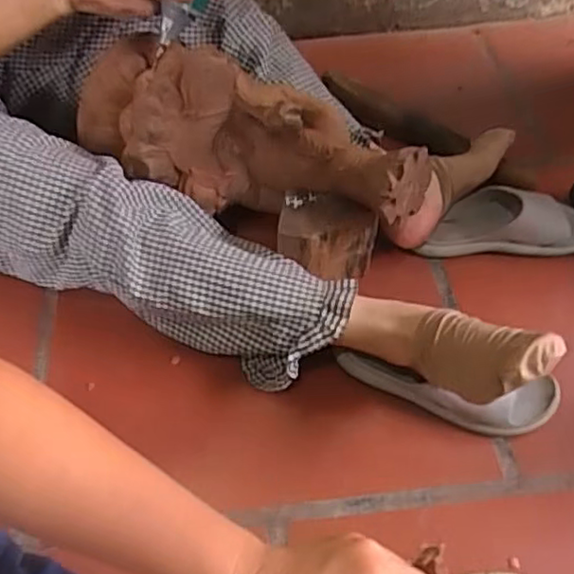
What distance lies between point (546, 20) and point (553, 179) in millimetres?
487

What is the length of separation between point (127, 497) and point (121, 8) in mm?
606

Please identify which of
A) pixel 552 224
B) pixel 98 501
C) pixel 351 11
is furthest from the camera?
pixel 351 11

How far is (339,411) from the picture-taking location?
699mm

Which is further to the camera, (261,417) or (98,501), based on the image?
(261,417)

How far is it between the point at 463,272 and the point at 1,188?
0.593 metres

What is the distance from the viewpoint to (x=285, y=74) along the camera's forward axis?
84.7 centimetres

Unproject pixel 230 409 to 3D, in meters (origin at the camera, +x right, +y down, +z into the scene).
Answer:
(-0.065, 0.141, 0.703)

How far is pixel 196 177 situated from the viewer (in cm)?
76.3

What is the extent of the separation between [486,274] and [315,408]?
12.82 inches

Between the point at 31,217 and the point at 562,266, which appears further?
the point at 562,266

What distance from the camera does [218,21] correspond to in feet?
2.712

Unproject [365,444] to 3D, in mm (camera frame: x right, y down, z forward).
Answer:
(86, 174, 678)

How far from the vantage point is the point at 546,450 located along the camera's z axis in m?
0.675

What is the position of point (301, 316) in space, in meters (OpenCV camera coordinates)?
(0.016, 0.032, 0.664)

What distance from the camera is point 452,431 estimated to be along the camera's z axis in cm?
68.4

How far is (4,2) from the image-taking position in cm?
71.0

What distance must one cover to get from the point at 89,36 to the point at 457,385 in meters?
0.647

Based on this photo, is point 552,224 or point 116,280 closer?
point 116,280

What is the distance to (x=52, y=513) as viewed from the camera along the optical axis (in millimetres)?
332

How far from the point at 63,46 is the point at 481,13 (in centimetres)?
81.6

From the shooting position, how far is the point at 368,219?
0.742 meters

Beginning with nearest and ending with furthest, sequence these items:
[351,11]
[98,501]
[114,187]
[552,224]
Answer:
[98,501] < [114,187] < [552,224] < [351,11]
